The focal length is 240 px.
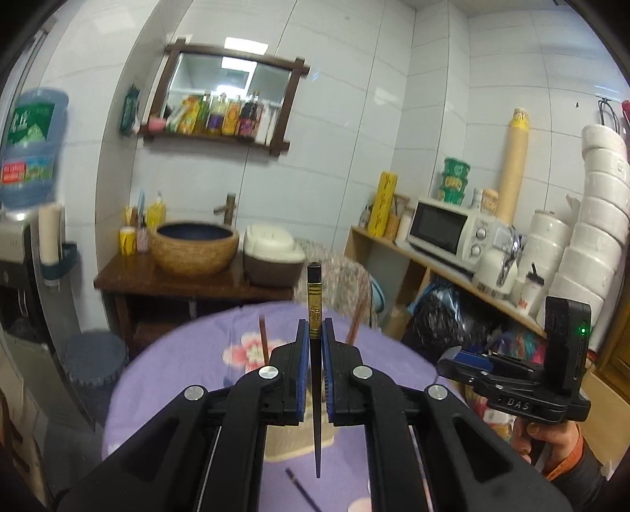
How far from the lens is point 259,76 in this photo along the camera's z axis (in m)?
0.940

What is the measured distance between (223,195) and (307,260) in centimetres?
54.4

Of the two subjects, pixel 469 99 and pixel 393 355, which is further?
pixel 469 99

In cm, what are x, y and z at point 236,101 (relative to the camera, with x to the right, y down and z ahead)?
(-36.8, -76.2, 89.7)

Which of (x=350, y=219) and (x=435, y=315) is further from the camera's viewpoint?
(x=350, y=219)

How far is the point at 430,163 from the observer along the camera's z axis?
1.134 m

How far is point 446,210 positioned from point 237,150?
40.54 inches

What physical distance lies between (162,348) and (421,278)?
1207 mm

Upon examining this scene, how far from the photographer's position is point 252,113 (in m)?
0.917

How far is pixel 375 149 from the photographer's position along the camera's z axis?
134.3 centimetres

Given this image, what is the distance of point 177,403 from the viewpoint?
58mm

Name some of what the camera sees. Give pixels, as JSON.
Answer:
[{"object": "black chopstick", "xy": [314, 315]}]

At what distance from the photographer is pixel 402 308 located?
4.154 ft

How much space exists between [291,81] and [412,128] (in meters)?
0.769

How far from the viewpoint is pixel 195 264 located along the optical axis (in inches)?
30.53

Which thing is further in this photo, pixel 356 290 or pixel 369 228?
pixel 369 228

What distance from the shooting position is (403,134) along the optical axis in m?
1.305

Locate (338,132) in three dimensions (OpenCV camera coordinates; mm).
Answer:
(128, -744, 1218)
